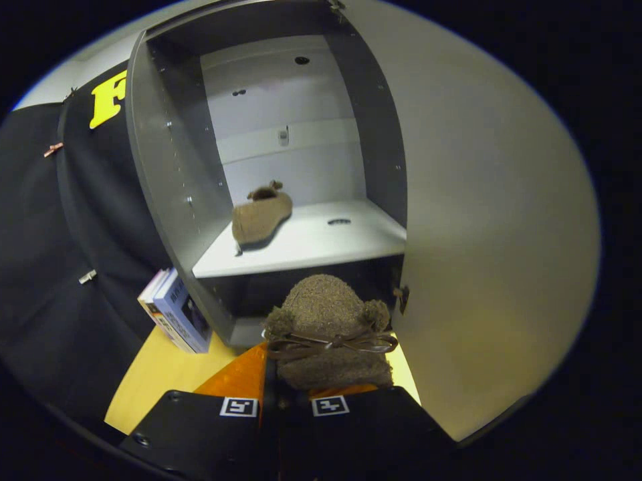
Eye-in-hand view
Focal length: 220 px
**Can you tell if pixel (377, 218) is closer to the camera than pixel (109, 186)?**
Yes

**the camera and pixel (386, 222) more than 880 millimeters apart?**
No

**What's the distance to pixel (282, 404) from the camera position?**
Roughly 64 millimeters from the viewpoint.

**How far does pixel (253, 211) lie from the point of view of this shot?**
352 millimeters from the camera.

**Q: distance between pixel (109, 186) and pixel (253, 211)?**
Just about 732 millimeters.

**Work out how far pixel (385, 137) is from the camera's viewpoint.**
Looks like 341 millimeters.

**What depth does the camera see pixel (271, 228) at?**
Roughly 365 millimeters.

